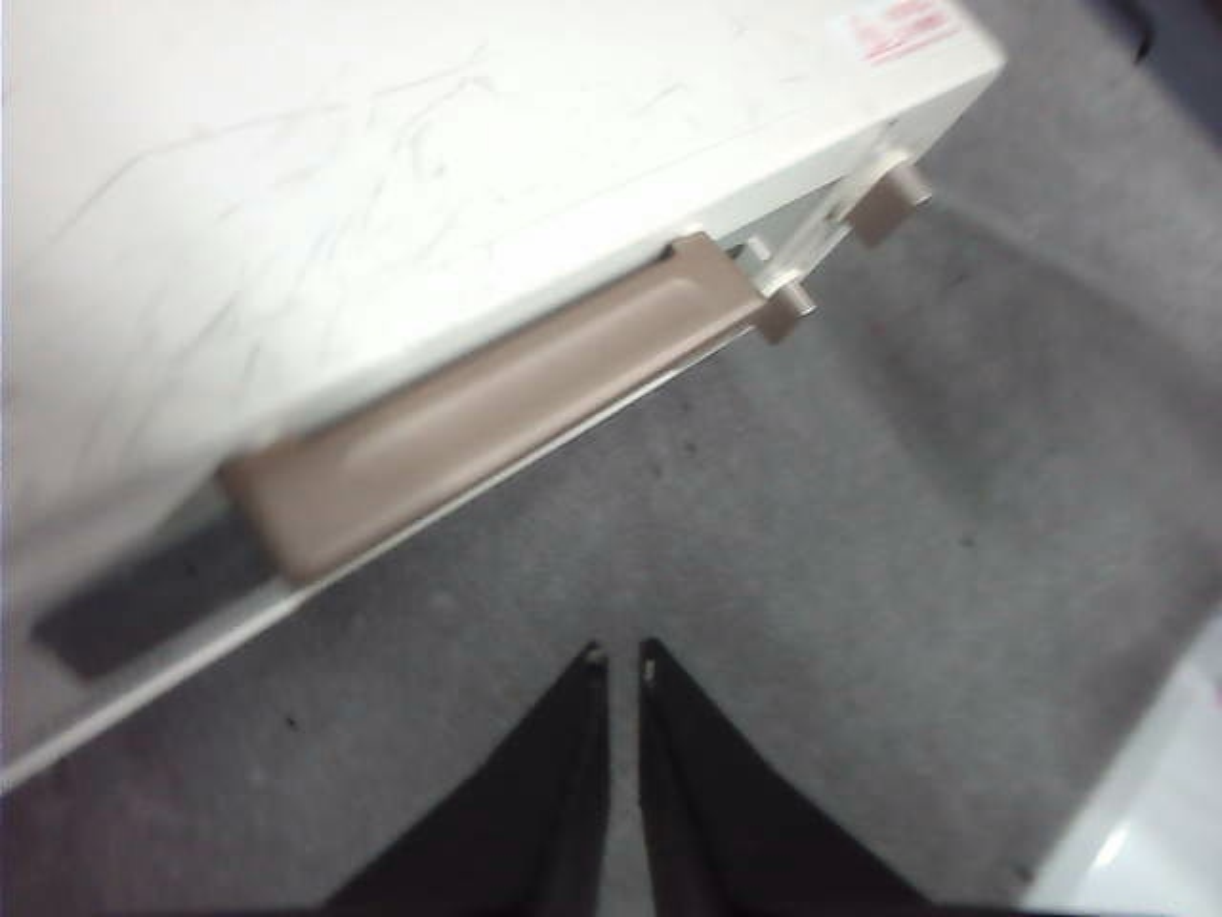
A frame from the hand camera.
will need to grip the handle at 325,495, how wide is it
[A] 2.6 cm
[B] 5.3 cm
A
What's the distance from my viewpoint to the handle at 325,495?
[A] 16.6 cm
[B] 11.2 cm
A
